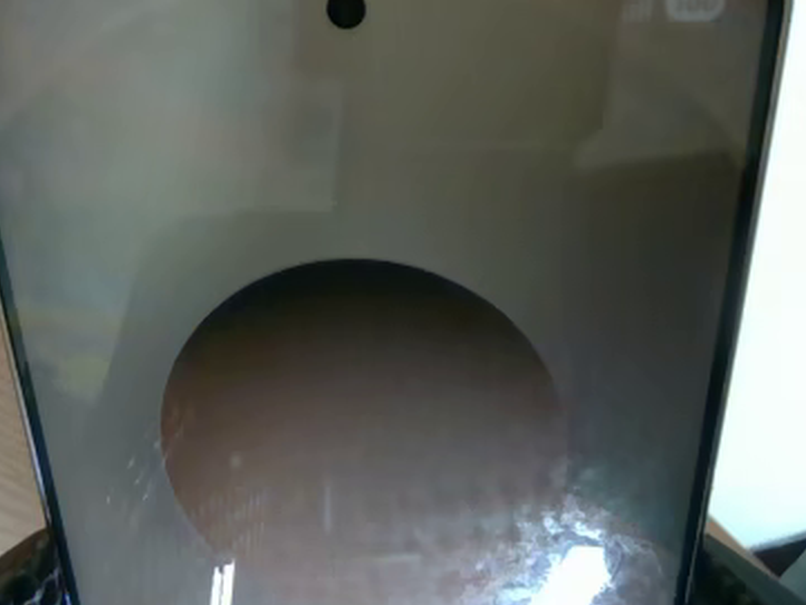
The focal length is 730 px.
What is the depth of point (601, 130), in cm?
7.0
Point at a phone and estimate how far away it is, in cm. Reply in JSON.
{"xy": [367, 175], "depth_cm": 7.3}
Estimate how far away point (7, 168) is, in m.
0.075
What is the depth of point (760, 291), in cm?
62.9
